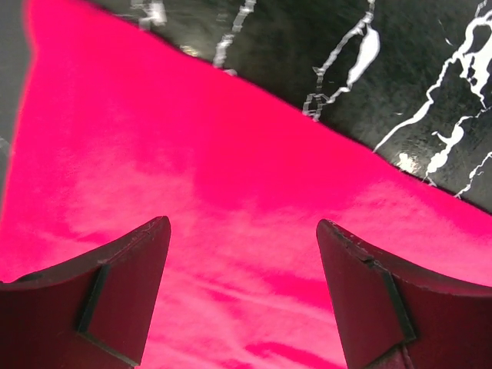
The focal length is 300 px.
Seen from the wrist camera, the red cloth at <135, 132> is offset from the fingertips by 6 centimeters left.
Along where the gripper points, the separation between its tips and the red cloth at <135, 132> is 5 centimeters.
